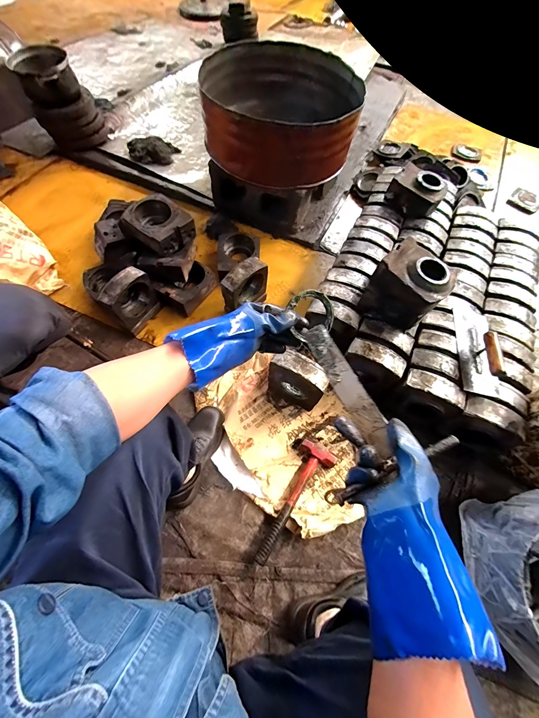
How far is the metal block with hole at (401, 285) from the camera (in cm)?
78.7
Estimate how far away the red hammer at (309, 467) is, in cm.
73.7
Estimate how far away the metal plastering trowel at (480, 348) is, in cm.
76.1
